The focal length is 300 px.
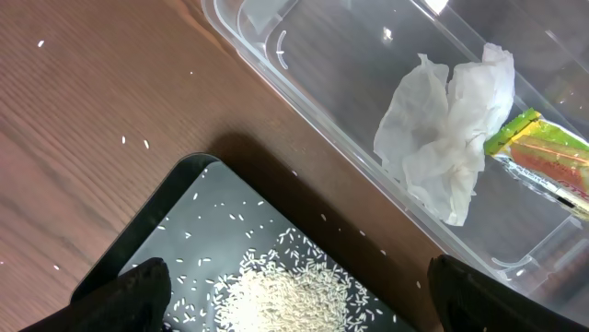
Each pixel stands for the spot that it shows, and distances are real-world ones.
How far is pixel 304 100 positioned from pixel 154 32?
146 mm

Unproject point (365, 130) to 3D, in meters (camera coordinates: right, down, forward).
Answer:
(0.060, -0.031, 0.256)

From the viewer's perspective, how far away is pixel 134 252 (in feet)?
0.903

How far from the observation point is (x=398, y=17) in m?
0.246

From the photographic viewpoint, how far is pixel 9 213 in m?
0.285

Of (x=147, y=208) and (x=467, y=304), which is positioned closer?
(x=467, y=304)

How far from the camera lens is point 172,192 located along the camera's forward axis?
25.7 cm

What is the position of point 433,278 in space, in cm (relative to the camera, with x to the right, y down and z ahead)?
(4.0, 3.3, 8.7)

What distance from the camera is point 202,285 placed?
0.905 feet

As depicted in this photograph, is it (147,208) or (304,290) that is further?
(304,290)

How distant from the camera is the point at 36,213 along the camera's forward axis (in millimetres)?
283

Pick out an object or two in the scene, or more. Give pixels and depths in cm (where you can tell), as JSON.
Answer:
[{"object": "black tray", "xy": [156, 231], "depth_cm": 27.4}, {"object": "clear tub", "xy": [304, 101]}, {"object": "rice", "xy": [284, 295], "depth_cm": 27.1}]

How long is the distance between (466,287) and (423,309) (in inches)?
9.13

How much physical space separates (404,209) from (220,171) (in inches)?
6.50

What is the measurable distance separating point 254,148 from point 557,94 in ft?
0.841

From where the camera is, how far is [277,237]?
0.877ft

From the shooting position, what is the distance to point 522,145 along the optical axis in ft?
0.757
